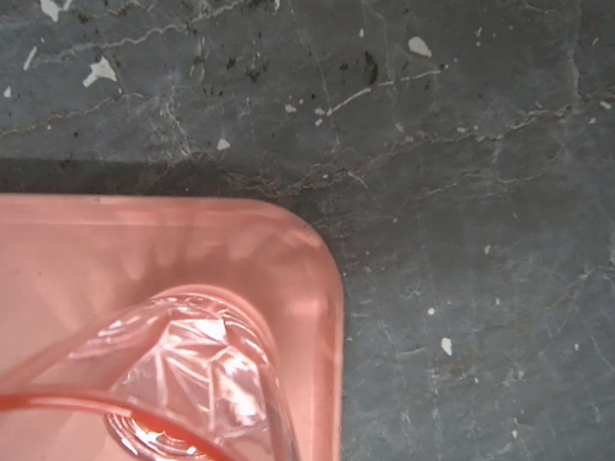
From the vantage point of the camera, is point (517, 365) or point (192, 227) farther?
point (517, 365)

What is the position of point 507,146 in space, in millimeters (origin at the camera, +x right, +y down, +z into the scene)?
(75, -29, 170)

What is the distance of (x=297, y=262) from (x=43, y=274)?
0.288 feet

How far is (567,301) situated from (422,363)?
6.3 centimetres

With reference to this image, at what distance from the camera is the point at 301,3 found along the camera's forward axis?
0.159 meters

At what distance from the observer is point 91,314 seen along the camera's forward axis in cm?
15.8

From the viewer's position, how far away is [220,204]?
0.151 m

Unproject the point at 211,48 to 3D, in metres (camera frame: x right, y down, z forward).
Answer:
(-0.033, -0.058, 0.158)

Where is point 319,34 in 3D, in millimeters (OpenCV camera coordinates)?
(4, -64, 161)

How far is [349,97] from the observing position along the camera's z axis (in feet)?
0.536

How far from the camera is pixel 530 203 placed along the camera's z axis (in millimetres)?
173

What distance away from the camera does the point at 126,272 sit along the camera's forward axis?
0.515ft

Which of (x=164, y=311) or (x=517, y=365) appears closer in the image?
(x=164, y=311)

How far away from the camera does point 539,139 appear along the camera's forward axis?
0.562 ft

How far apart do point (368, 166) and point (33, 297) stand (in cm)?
12.6

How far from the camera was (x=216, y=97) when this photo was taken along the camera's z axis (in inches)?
6.27

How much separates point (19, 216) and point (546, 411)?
211mm

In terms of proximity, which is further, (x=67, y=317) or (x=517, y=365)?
(x=517, y=365)

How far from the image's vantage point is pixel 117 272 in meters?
0.157

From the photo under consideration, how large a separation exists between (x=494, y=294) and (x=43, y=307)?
0.166 m

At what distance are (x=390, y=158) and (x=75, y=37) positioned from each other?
0.114m
